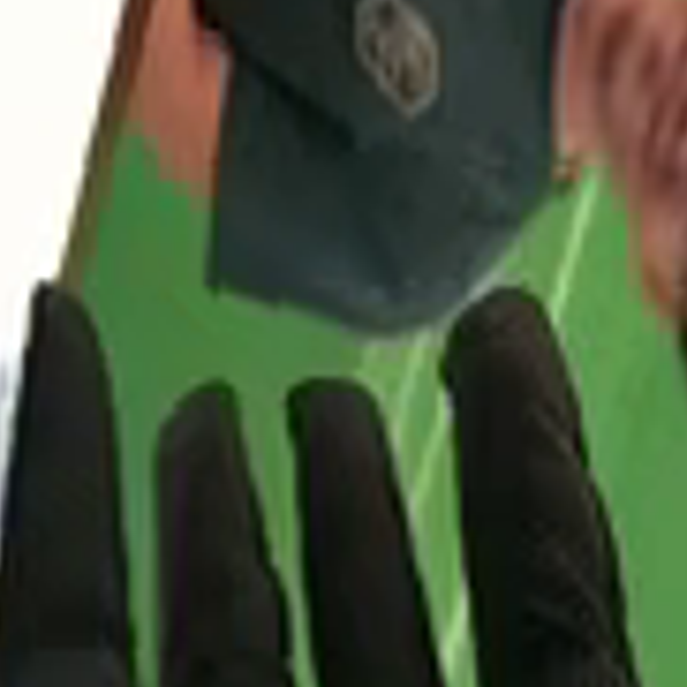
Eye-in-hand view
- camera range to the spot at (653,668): 146 cm
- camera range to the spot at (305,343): 141 cm
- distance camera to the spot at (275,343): 141 cm
